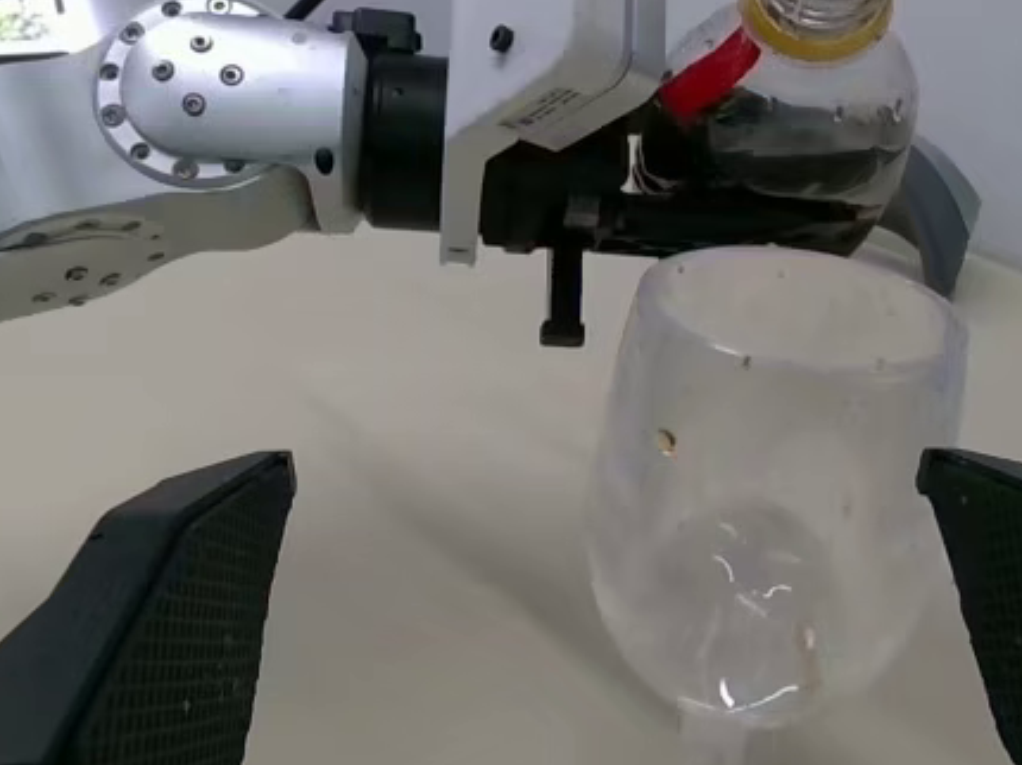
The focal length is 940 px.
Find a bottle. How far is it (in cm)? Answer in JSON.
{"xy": [787, 100], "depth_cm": 22.5}
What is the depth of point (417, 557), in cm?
37.0
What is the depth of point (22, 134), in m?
0.228
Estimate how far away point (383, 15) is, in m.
0.246
